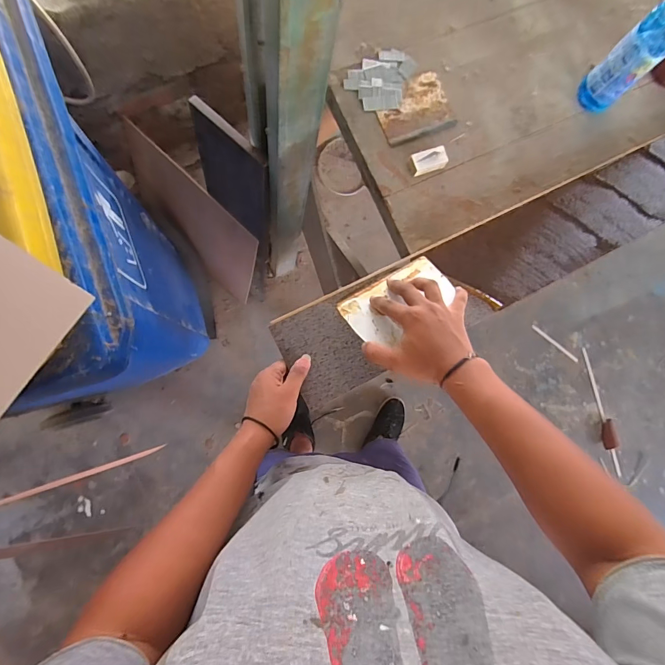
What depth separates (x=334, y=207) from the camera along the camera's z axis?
1.40 metres

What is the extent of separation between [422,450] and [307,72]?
122.9cm

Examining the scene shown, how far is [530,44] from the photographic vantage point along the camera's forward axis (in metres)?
0.64

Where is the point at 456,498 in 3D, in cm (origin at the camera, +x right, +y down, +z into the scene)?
(45.9, 61.6, 133.8)

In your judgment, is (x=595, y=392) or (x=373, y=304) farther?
(x=595, y=392)

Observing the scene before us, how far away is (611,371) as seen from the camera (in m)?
1.52

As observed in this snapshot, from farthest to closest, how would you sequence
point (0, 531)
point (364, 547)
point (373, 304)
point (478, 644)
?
1. point (0, 531)
2. point (373, 304)
3. point (364, 547)
4. point (478, 644)

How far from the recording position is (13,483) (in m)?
1.20

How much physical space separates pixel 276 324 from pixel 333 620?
359 millimetres

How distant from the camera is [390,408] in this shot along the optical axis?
4.242 feet

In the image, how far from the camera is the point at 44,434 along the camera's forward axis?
4.104 ft

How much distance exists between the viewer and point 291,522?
30.9 centimetres

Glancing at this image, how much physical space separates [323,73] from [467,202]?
0.27 meters

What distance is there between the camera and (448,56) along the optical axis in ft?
2.02

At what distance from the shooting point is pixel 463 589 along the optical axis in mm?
221

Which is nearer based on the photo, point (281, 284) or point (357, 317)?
point (357, 317)

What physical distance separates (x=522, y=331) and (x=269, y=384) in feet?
4.31

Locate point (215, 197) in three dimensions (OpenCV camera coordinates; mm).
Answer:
(-289, -331, 945)

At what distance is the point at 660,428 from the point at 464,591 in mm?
1873

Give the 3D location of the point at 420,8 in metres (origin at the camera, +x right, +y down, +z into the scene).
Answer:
(0.142, -0.520, 0.624)

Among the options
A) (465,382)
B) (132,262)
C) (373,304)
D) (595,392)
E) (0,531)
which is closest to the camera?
(465,382)

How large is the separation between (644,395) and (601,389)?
0.652 feet

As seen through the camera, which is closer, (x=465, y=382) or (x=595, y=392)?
(x=465, y=382)
